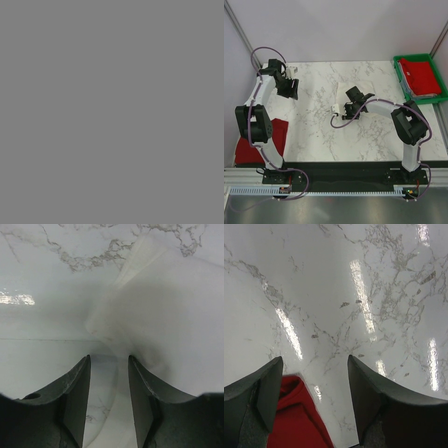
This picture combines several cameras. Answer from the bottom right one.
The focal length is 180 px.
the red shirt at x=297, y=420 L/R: Left.
